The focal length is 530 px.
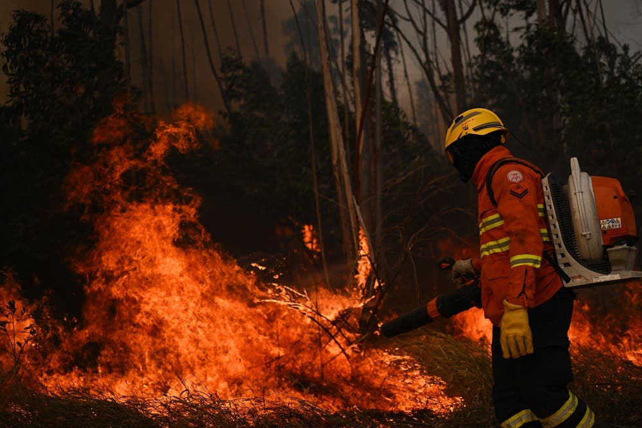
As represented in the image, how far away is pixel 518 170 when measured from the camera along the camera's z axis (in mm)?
2488

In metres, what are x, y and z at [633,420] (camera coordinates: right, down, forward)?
(1.99, 1.31, 3.34)

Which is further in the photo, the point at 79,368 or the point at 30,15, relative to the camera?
the point at 30,15

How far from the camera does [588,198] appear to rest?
242 centimetres

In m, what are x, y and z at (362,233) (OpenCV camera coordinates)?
(0.47, 0.22, 5.96)

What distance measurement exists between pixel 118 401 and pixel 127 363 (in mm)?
1928

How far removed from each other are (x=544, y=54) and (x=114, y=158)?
8.50 meters

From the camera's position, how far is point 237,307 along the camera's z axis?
5669 mm

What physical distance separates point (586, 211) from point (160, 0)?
16.8 metres

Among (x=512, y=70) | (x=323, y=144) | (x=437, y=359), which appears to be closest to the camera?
(x=437, y=359)

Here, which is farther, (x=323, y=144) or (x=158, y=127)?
(x=323, y=144)

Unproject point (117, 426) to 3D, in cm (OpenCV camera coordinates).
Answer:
(-130, 136, 340)

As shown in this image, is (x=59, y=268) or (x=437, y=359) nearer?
(x=437, y=359)

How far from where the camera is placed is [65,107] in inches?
283

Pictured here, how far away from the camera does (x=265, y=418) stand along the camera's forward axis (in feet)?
11.4

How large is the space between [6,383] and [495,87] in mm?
21368

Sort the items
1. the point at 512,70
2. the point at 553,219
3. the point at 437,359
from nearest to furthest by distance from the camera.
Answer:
the point at 553,219, the point at 437,359, the point at 512,70

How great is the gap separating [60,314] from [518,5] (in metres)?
12.0

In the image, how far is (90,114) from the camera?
7.39 m

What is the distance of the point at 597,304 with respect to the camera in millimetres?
8380

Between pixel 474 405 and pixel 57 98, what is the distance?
21.3 ft

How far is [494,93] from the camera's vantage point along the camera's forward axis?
22.2 meters

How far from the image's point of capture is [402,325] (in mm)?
3023
